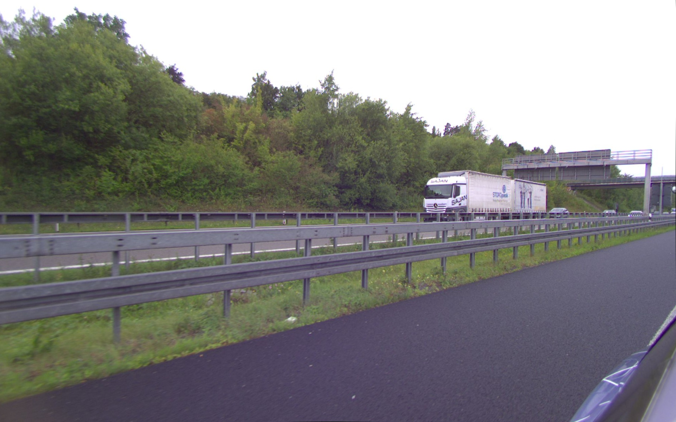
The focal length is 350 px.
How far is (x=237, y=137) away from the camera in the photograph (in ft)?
107

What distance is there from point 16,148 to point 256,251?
76.6 feet

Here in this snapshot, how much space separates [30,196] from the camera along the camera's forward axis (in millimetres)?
19916

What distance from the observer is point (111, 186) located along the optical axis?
2199 cm

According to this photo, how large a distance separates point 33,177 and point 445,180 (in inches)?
1040

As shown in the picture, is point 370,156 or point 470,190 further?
point 370,156

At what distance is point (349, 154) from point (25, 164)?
24.9 metres

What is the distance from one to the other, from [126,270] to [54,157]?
22.7 meters

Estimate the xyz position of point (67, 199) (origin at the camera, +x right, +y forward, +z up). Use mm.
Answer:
(-15808, 20731, 410)

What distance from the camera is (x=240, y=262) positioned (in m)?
8.05

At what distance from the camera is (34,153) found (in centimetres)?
2015

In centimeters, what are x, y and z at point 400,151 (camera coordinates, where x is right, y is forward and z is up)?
(726, 3805, 579)

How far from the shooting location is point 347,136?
35.4 m

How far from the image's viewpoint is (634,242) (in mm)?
15922

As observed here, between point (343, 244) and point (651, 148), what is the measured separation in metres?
46.0

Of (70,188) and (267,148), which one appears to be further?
(267,148)

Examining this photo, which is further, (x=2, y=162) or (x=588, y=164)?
(x=588, y=164)

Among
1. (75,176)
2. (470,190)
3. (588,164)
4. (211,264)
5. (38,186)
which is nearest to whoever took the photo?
(211,264)

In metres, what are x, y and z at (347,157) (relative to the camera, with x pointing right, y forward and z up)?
(1.39, 34.61, 4.74)

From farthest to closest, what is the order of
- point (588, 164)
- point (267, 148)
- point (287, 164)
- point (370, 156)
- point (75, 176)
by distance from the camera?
point (588, 164) → point (370, 156) → point (267, 148) → point (287, 164) → point (75, 176)

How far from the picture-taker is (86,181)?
72.1 ft

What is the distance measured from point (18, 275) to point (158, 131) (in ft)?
71.3

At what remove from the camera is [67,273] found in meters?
6.12
